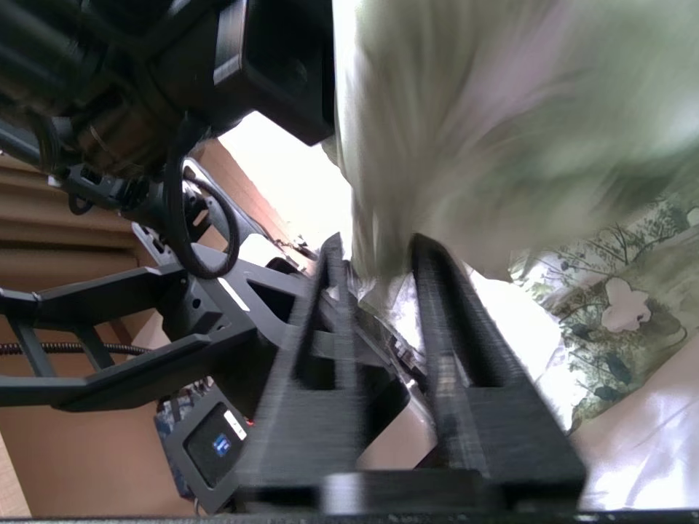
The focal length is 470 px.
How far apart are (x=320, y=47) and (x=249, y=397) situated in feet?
0.887

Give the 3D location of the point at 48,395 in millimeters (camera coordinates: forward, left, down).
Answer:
(256, 169, 75)

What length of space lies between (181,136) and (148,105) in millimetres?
19

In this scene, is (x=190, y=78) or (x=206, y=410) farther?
(x=206, y=410)

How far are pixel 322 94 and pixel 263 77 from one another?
0.089 feet

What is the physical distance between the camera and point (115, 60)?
0.198 meters

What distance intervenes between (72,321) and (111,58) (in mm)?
214

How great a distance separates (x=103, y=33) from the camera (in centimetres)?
18.9

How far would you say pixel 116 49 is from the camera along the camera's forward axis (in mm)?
195

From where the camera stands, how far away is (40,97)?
198 mm

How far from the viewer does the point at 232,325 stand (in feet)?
1.187

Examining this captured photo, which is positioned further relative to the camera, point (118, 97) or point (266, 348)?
point (266, 348)

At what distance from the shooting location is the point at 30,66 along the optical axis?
18.8 cm

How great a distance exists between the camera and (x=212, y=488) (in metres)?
0.559

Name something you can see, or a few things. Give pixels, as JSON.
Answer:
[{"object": "shirt", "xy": [531, 109]}]

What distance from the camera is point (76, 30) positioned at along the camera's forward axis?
0.190 meters

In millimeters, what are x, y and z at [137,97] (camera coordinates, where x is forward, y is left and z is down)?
(210, 97, -75)
